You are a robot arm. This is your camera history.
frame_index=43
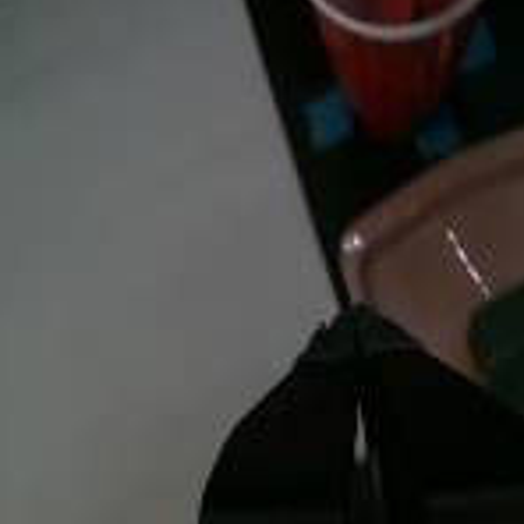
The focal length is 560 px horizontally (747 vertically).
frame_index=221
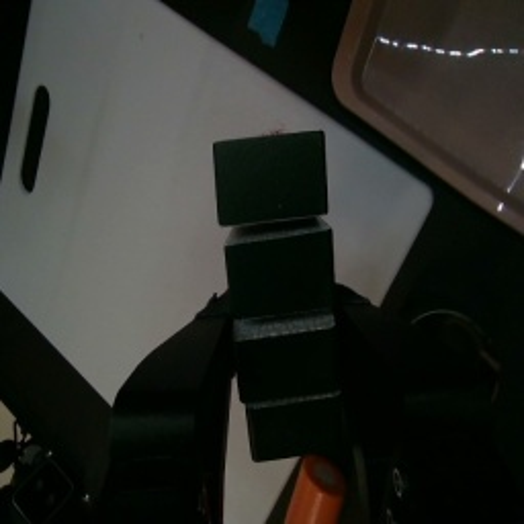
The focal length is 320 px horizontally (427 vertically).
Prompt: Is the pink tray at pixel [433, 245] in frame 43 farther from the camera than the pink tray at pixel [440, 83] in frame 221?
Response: yes

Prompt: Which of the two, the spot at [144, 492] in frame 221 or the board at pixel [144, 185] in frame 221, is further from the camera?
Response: the board at pixel [144, 185] in frame 221

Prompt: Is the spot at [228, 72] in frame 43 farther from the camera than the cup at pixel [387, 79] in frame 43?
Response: yes

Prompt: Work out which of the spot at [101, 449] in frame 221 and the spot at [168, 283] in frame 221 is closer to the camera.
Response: the spot at [168, 283] in frame 221

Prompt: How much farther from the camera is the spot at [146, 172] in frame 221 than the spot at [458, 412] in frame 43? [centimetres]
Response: 19.2 centimeters

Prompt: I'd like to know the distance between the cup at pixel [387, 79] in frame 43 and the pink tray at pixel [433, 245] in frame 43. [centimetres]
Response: 7.7 centimeters

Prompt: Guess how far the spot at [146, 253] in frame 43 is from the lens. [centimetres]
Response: 32.2 centimeters

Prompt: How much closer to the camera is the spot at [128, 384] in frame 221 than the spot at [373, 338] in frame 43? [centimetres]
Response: 4.0 centimeters

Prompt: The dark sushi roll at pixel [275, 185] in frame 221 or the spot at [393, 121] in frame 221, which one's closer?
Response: the dark sushi roll at pixel [275, 185] in frame 221

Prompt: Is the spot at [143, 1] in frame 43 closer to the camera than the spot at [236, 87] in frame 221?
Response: no

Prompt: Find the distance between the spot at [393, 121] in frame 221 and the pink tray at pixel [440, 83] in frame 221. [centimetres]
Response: 3.1 centimeters

